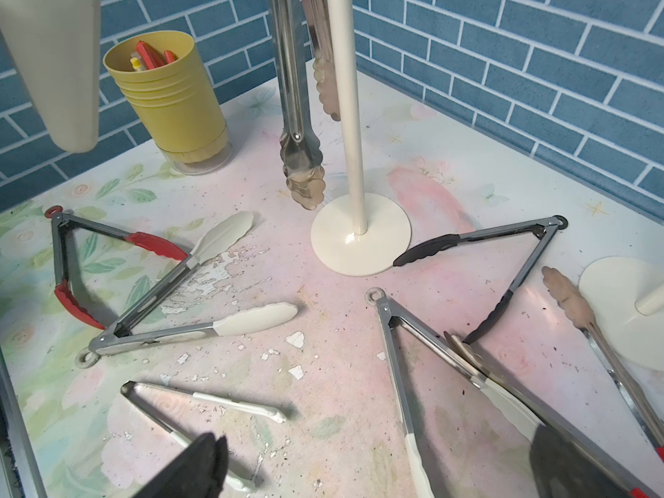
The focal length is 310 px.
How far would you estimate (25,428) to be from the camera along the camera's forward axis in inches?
13.95

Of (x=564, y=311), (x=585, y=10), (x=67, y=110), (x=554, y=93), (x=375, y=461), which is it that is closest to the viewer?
(x=67, y=110)

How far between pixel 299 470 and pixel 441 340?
19.1cm

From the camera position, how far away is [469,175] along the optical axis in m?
0.496

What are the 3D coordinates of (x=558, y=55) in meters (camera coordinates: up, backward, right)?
(0.260, -0.428, 0.327)

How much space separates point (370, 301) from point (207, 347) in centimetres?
19.7

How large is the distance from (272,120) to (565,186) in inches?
20.75

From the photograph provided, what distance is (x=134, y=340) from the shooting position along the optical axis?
1.235 feet

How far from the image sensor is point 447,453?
11.13 inches

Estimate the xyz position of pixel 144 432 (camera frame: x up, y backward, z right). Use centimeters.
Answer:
(-17.3, -33.3, -18.7)

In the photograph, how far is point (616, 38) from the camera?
1.210ft

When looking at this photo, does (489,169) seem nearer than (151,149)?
Yes

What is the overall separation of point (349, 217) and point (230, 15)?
479 millimetres

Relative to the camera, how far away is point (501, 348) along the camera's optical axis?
33.2 cm

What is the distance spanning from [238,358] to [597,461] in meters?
0.373

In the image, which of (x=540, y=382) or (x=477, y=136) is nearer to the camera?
(x=540, y=382)

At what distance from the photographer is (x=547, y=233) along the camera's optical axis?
0.400m

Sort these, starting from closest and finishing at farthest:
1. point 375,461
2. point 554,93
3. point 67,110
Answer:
point 67,110, point 375,461, point 554,93

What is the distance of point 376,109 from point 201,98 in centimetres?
31.5

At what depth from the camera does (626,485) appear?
245 millimetres

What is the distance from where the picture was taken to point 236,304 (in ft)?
1.334

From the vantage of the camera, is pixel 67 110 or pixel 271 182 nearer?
pixel 67 110

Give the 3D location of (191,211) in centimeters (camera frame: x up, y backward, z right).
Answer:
(5.2, -51.1, -21.1)
